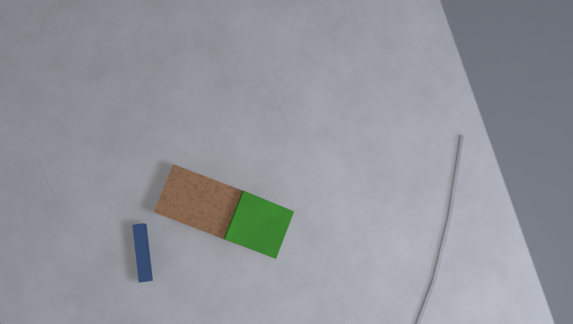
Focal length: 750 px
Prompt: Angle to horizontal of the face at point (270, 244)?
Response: 23°.

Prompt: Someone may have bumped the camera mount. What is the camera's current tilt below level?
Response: 82°.

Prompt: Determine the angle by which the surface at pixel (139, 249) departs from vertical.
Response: 90°.

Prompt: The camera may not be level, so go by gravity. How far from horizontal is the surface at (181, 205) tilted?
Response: 0°.

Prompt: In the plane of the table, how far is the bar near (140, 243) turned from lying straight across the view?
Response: 82°.

